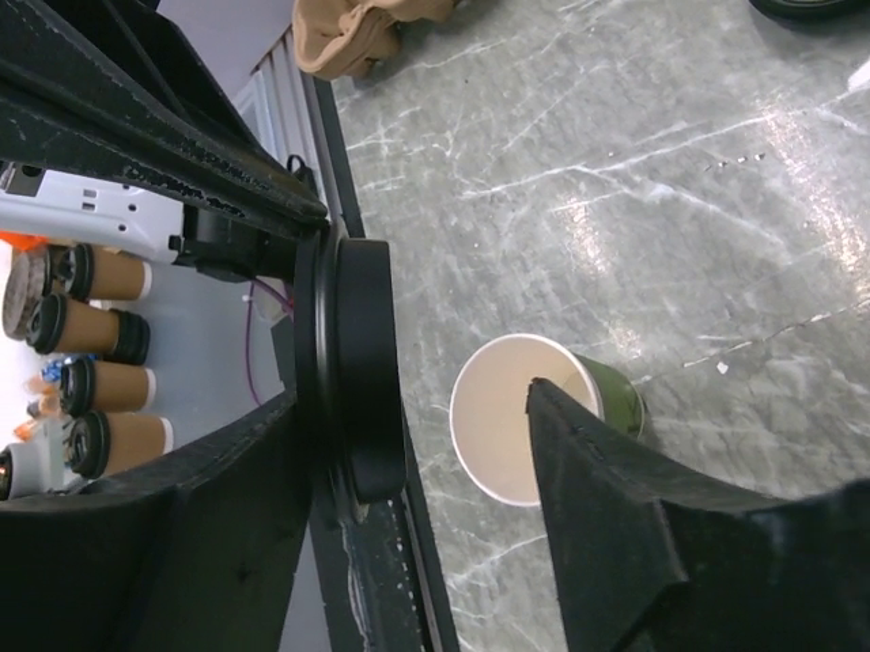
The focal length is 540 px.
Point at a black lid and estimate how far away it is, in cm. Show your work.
Pixel: (46, 322)
Endpoints: (39, 353), (54, 294)
Apparent size = √((54 − 39)² + (353 − 294)²) = 61 px
Physical size ≈ 8.4 cm
Depth = focal length × physical size / apparent size = 540 × 8.4 / 61 = 74.4 cm
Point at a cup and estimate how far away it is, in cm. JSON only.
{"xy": [110, 442], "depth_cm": 67.3}
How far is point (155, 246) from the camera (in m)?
0.441
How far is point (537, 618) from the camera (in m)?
0.376
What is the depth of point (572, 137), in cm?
39.8
